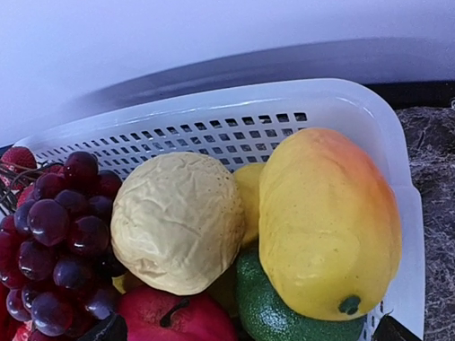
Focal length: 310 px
Scanning upward from the bottom edge of the image, which of the red apple at pixel (181, 337) or the yellow fruit at pixel (328, 227) do you hit first? the red apple
Hooking the yellow fruit at pixel (328, 227) and towing it leftward across the picture would take it which way, toward the centre or away from the centre? toward the centre
Suppose the frame were flipped horizontally; would the yellow fruit at pixel (328, 227) then be rightward of the red apple at pixel (181, 337)? no
Treating the image as a 2D array with row 0 at the bottom, is the yellow fruit at pixel (328, 227) in a higher-numbered row than the red apple at pixel (181, 337)? yes
To make 'the yellow fruit at pixel (328, 227) is ___ the camera than the red apple at pixel (181, 337)' false, which would you put in the blank, closer to or farther from? farther from
